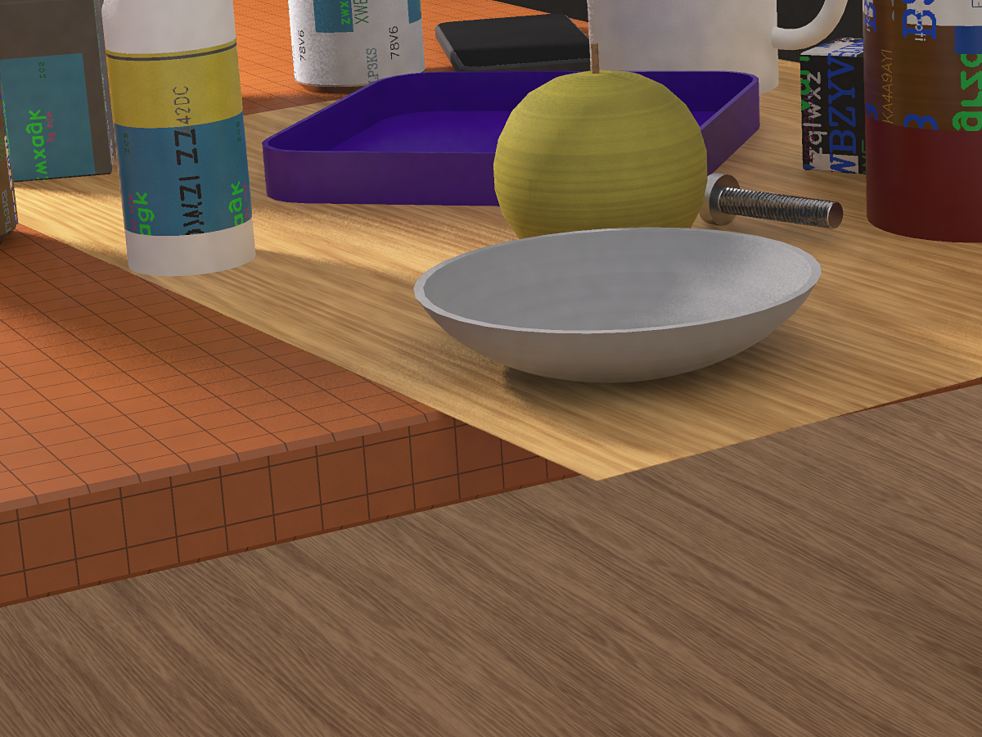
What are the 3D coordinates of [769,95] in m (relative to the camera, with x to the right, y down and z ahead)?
(0.130, -0.127, 1.162)

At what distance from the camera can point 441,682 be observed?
2712mm

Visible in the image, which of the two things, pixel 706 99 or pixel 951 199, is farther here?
pixel 706 99

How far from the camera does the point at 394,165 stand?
98.7 centimetres

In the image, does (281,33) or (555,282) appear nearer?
(555,282)

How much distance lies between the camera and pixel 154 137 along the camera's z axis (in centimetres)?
88.8

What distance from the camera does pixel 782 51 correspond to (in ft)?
16.193

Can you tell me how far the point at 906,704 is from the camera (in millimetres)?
2586

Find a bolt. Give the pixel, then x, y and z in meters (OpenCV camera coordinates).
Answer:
[763,205], at (0.099, -0.059, 0.905)

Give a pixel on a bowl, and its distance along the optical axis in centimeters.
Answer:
(618, 298), 80.9 centimeters

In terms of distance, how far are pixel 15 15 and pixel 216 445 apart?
0.405 m

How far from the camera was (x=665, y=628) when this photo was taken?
2.817 metres

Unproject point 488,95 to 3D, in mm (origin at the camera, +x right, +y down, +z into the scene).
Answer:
(-1, -126, 1149)

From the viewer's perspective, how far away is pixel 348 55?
1226 mm

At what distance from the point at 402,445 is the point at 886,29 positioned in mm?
266

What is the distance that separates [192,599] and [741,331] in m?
2.328

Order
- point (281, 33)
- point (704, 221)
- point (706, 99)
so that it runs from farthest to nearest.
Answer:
point (281, 33)
point (706, 99)
point (704, 221)

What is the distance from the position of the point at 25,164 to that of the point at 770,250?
40.8 cm

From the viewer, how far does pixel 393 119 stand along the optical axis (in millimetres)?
1145
